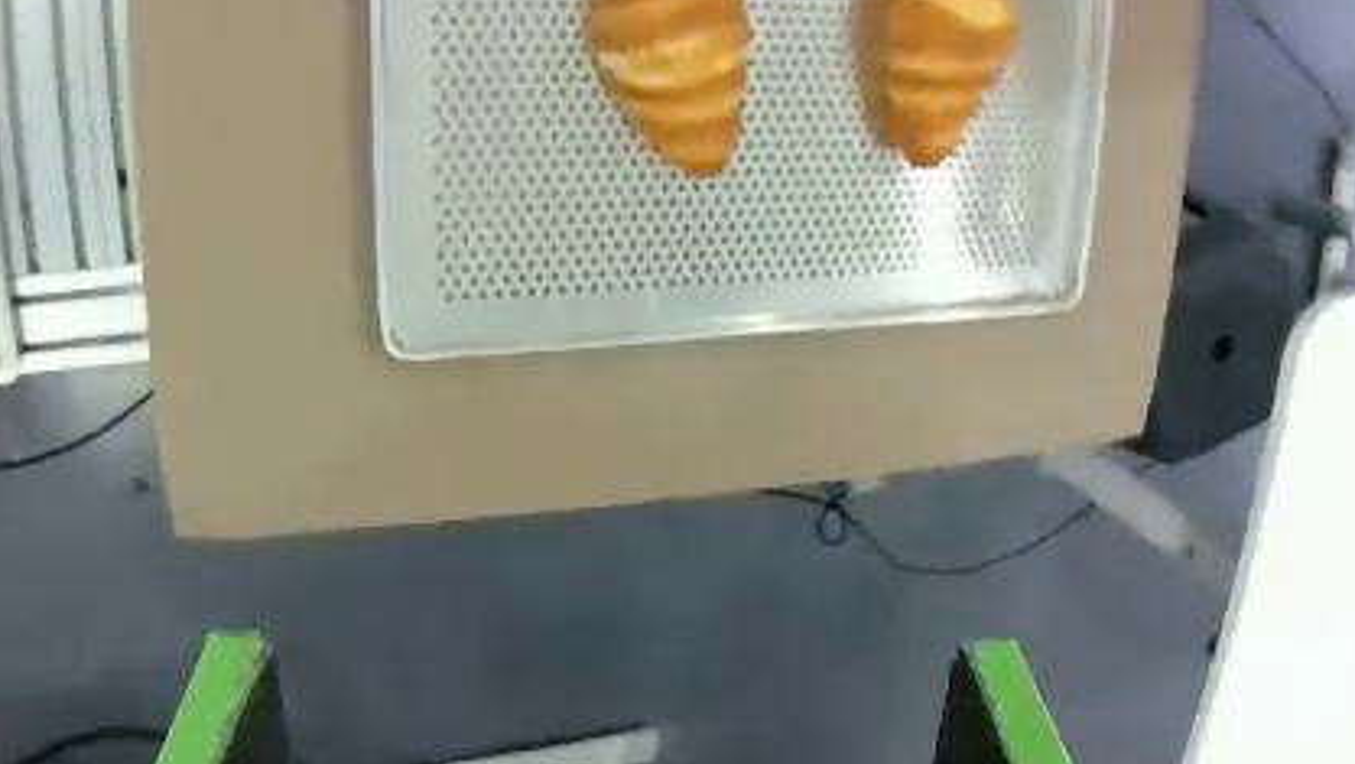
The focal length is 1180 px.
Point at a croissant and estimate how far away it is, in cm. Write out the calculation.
Pixel: (671, 37)
Endpoints: (589, 22), (745, 22)
Size in pixels = 745 - 589 = 156 px
Physical size ≈ 7.1 cm
Distance from the camera = focal length · physical size / size in pixels = 1180 · 7.1 / 156 = 53.7 cm
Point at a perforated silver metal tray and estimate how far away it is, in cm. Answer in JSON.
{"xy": [534, 225], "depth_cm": 57.3}
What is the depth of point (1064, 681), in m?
2.06
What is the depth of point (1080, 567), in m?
1.97
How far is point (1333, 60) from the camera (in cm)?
183.0
